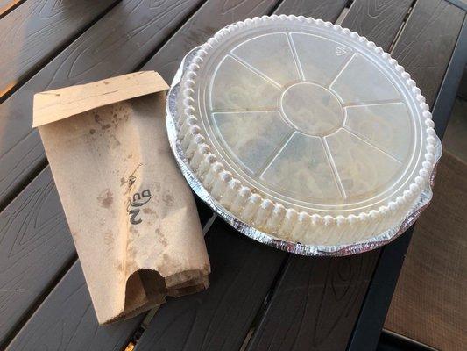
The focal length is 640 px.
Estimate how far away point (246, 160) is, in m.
0.509
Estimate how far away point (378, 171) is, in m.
0.523
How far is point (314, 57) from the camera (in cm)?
58.0
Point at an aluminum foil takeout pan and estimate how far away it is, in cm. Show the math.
Pixel: (303, 134)
Endpoints: (177, 74), (429, 197)
Size in the image = √((429 − 177)² + (197 − 74)²) = 280 px
Actual size ≈ 23.2 cm
Depth = focal length × actual size ÷ size in the image = 640 × 23.2 ÷ 280 = 53.0 cm
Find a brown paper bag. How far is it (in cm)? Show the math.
Pixel: (123, 193)
Endpoints: (89, 84), (156, 304)
Size in the image = √((156 − 89)² + (304 − 84)²) = 230 px
Actual size ≈ 18.2 cm
Depth = focal length × actual size ÷ size in the image = 640 × 18.2 ÷ 230 = 50.6 cm
